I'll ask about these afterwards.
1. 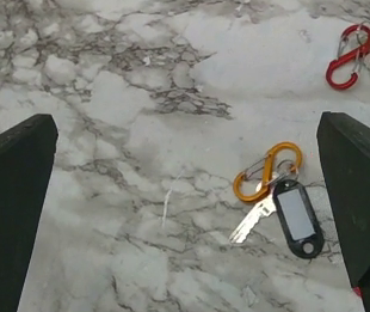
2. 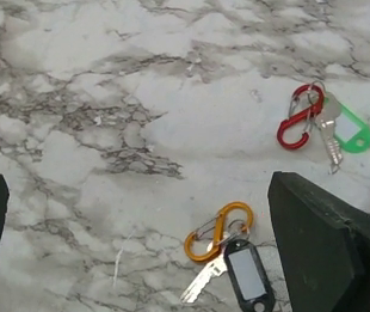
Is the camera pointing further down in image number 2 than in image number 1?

no

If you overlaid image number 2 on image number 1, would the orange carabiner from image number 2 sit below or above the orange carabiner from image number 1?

below

